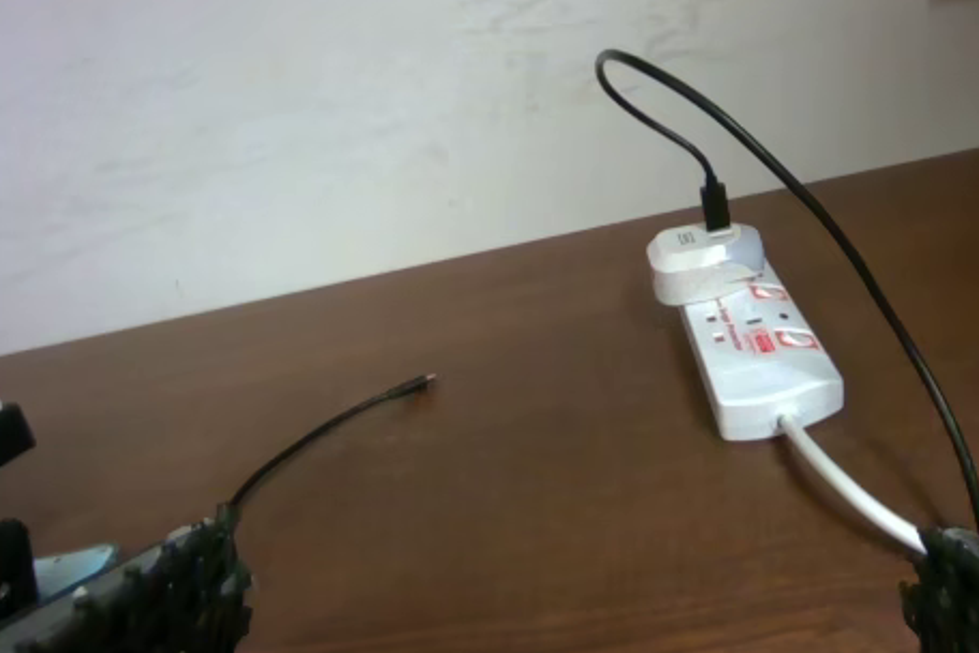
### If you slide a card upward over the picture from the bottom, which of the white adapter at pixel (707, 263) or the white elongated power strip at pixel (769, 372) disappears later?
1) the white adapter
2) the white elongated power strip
1

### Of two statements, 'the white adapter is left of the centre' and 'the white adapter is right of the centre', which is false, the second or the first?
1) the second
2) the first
2

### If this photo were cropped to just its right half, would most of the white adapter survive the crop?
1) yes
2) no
1

